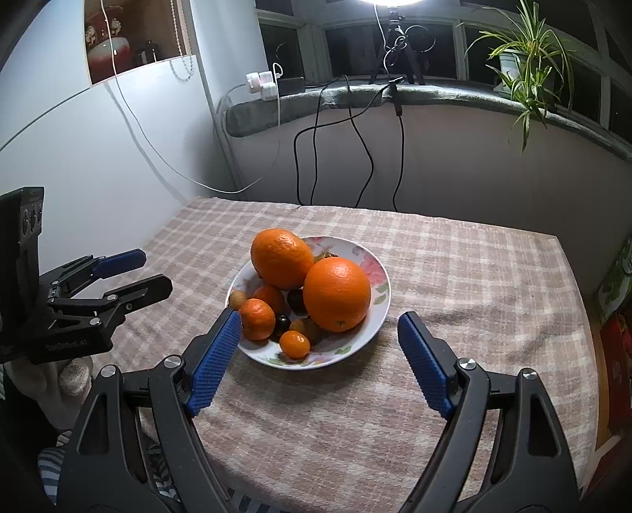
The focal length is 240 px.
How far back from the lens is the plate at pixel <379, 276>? Around 0.255 m.
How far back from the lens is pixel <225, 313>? Around 0.106 m.
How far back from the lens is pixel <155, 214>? Around 0.484 m.
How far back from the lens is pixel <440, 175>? Around 0.434 m.
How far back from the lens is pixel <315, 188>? Around 0.586 m.
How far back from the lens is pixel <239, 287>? Around 0.275 m.
